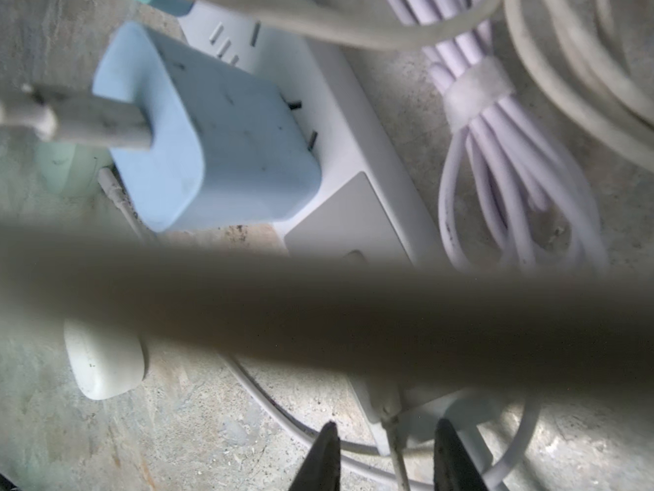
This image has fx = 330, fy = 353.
Input: What's the distance from my viewpoint to the surface at <51, 474>? Measure in meters.
Output: 0.357 m
Input: Camera distance of the surface at <106, 458>? Measure in meters.
Output: 0.291 m
Input: Relative to the surface at <218, 446>, how far back does the surface at <79, 456> sit? Measure in meters.
Output: 0.111 m
Input: How far does the surface at <584, 393> sit from the surface at <122, 220>? Measure in meters.
Output: 0.266 m
Input: How far away does the surface at <426, 241> sit from the point where this was shot? Measure in meters.
Output: 0.100 m
Input: Could you estimate how far the surface at <122, 220> is from the camera? Measure in meters.
Output: 0.243 m
Input: Report the depth value at the surface at <584, 393>. Measure in meters.
Output: 0.090 m
